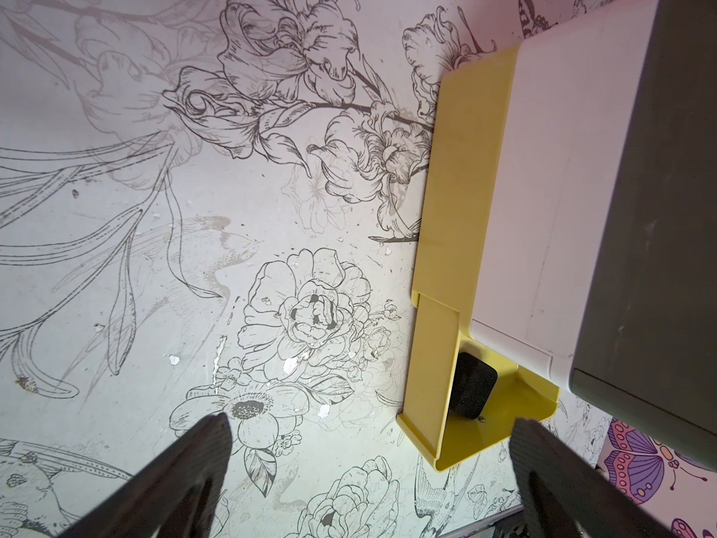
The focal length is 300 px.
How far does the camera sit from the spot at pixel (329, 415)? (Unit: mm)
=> It's about 273 mm away.
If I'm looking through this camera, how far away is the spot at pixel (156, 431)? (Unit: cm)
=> Looks like 21.1 cm.
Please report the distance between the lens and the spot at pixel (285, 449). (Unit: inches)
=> 10.2 in.
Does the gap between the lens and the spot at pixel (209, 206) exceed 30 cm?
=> No
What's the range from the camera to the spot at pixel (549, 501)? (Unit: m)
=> The camera is 0.084 m from the spot at pixel (549, 501).
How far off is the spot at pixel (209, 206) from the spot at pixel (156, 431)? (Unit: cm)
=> Somewhere around 14.6 cm.
